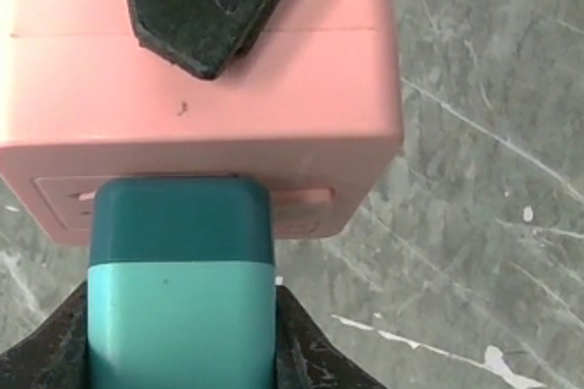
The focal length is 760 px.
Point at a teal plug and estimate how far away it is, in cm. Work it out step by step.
Position in the image: (182, 282)
Edge pixels: (88, 338), (273, 338)
Size in the image = 273 - 88 = 185 px
True size ≈ 2.7 cm
Distance from the camera = focal length × true size / size in the image = 760 × 2.7 / 185 = 11.1 cm
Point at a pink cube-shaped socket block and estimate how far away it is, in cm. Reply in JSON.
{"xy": [97, 115], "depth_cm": 10.5}
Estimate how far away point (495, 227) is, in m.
0.411
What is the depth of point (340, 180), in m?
0.123
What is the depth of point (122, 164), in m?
0.112
